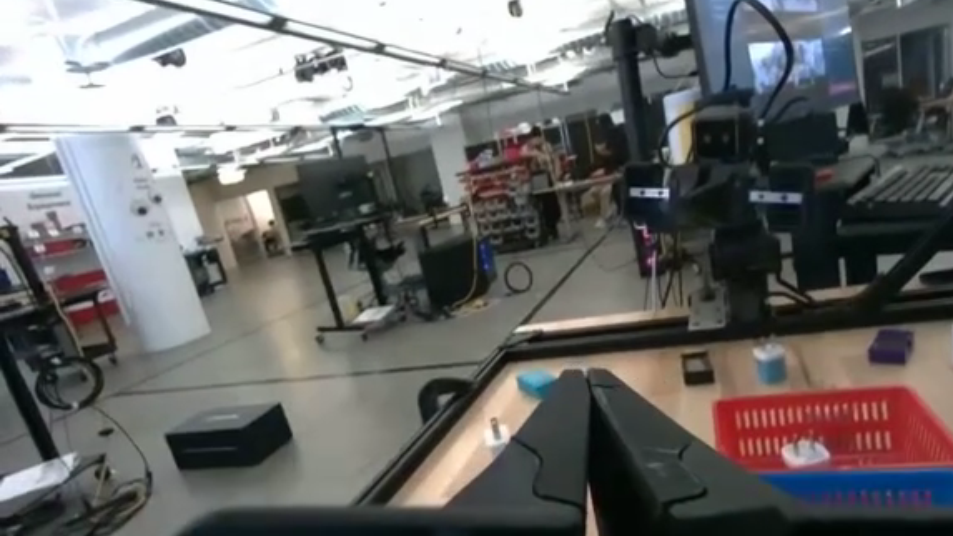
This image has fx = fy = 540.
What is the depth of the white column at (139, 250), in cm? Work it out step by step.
Actual span ~ 190.3 cm
Edges: (93, 133), (177, 346)
Span in the image = sqrt((177 - 93)**2 + (346 - 133)**2) = 229 px
Distance = focal length * actual span / span in the image = 540 * 190.3 / 229 = 448.7 cm
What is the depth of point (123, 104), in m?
4.628
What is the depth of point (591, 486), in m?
0.088
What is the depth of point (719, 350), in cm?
71.0
